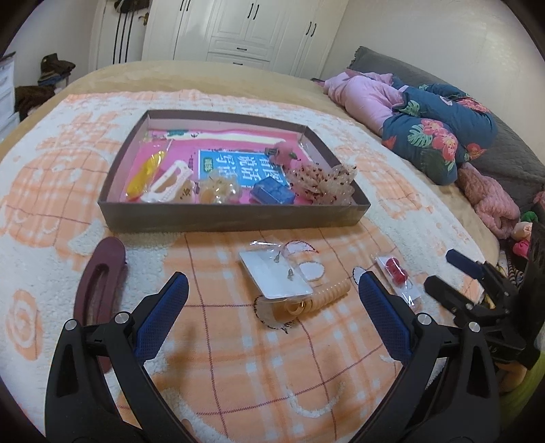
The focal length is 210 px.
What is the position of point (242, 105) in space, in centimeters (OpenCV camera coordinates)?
(-7.3, -27.1, 45.9)

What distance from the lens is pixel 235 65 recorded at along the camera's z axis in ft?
4.003

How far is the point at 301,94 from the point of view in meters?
0.896

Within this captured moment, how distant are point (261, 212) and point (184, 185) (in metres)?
0.080

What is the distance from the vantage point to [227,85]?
65.6cm

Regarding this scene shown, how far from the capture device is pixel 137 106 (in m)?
0.349

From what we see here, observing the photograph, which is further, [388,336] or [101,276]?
[101,276]

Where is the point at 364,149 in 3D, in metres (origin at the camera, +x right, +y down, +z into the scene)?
(0.245, -0.178, 0.498)

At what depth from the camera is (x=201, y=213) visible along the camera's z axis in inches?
6.89

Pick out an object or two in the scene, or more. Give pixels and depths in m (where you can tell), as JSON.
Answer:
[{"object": "shallow brown box", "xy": [235, 215], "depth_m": 0.189}, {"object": "white earring card", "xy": [274, 274], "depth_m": 0.152}, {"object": "orange spiral hair tie", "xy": [316, 300]}, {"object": "maroon hair clip", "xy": [98, 282], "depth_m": 0.108}]

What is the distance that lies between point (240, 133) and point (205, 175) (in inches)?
5.57

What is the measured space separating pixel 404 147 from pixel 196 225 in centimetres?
73.9

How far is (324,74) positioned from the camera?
2.379 metres

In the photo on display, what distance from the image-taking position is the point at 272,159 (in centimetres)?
30.3

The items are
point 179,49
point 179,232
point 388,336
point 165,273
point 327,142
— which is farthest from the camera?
point 179,49

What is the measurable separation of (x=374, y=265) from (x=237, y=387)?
0.196 meters

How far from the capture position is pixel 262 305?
0.157 m

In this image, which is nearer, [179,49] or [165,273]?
[165,273]
